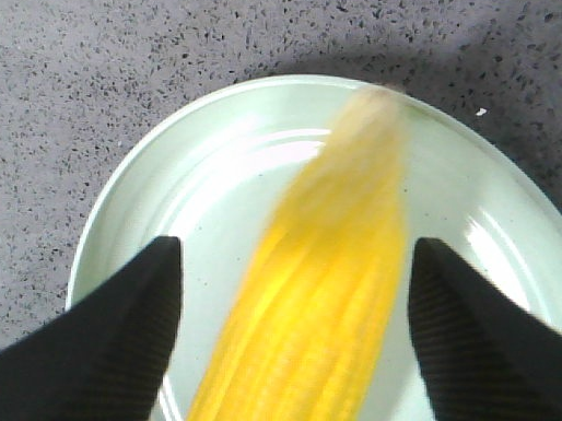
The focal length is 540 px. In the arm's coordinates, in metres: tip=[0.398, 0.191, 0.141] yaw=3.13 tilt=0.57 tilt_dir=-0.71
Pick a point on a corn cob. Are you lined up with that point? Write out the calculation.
Corn cob: at (297, 347)
Where the gripper would land: (352, 246)
Error right in the picture: about -0.015 m
Error up in the picture: about -0.029 m
Picture right, in the arm's axes = (cos(yaw), sin(yaw)) = (cos(3.13), sin(3.13)) = (-1.000, 0.012)
Picture up, in the arm's axes = (-sin(yaw), cos(yaw)) = (-0.012, -1.000)
Move = error right * picture right + error up * picture up = -0.015 * (-1.000, 0.012) + (-0.029) * (-0.012, -1.000) = (0.015, 0.029) m
Target = tip + move = (0.398, 0.191) + (0.015, 0.029) = (0.413, 0.220) m
Distance to move = sqrt(0.015^2 + 0.029^2) = 0.033 m
Lined up (within 0.02 m)? 0.033 >= 0.02, so no
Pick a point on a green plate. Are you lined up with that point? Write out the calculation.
Green plate: at (203, 179)
Where the gripper would land: (352, 246)
Error right in the picture: about -0.074 m
Error up in the picture: about 0.012 m
Picture right, in the arm's axes = (cos(yaw), sin(yaw)) = (cos(3.13), sin(3.13)) = (-1.000, 0.012)
Picture up, in the arm's axes = (-sin(yaw), cos(yaw)) = (-0.012, -1.000)
Move = error right * picture right + error up * picture up = -0.074 * (-1.000, 0.012) + 0.012 * (-0.012, -1.000) = (0.074, -0.013) m
Target = tip + move = (0.398, 0.191) + (0.074, -0.013) = (0.472, 0.178) m
Distance to move = sqrt(0.074^2 + (-0.013)^2) = 0.075 m
Lined up (within 0.02 m)? 0.075 >= 0.02, so no
